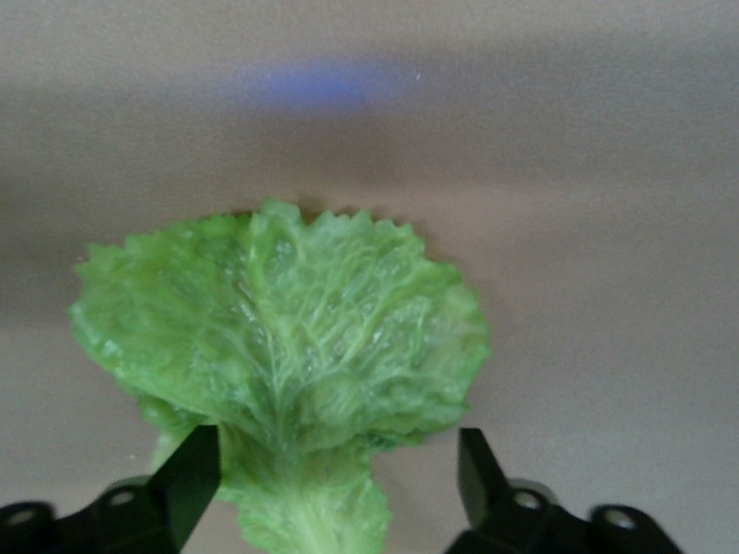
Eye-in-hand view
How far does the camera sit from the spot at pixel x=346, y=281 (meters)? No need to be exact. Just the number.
0.12
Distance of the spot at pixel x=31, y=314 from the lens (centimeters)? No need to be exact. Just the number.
14
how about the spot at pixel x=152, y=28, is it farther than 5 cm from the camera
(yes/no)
yes
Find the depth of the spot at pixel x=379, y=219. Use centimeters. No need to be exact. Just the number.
12
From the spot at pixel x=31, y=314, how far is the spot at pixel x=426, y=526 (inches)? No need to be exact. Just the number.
7
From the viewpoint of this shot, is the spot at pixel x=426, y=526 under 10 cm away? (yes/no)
no
